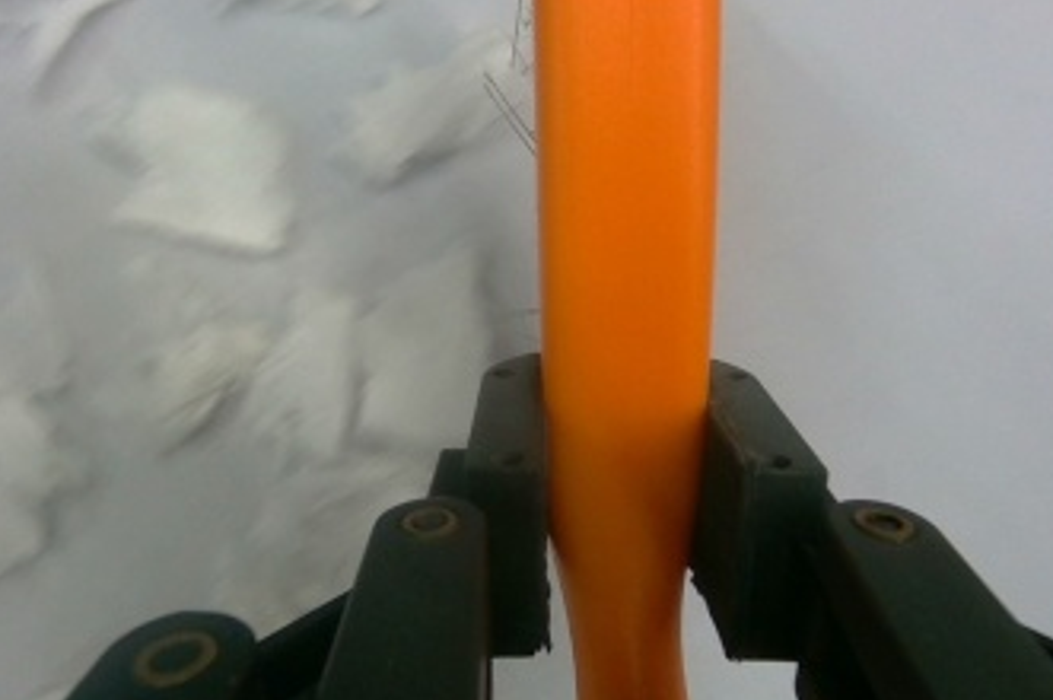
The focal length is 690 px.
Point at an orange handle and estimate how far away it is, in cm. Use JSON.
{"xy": [625, 58], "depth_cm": 7.8}
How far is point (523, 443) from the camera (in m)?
0.082
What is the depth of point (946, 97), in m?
0.218
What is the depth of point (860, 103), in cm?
21.5
